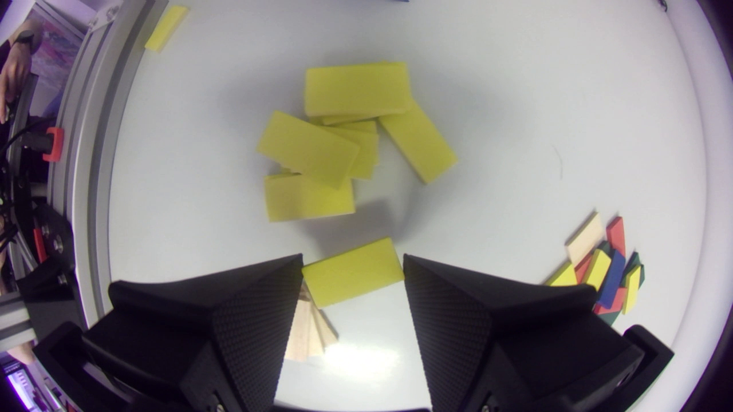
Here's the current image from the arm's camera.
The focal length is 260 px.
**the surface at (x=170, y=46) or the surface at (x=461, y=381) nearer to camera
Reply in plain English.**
The surface at (x=461, y=381) is nearer the lens.

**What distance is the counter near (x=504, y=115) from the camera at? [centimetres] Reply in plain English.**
The depth is 12.9 cm.

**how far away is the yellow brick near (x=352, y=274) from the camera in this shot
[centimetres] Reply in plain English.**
Somewhere near 13.0 cm.

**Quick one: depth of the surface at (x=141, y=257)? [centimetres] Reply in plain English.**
Its depth is about 13.6 cm.

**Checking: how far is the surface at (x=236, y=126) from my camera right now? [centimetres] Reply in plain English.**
Looks like 13.3 cm.

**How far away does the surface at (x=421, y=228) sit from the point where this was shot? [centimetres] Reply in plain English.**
About 13.1 cm from the camera.

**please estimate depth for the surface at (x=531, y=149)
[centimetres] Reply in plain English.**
Roughly 12.9 cm from the viewpoint.

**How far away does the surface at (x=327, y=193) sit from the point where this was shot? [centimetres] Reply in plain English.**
I'd estimate 12.1 cm.

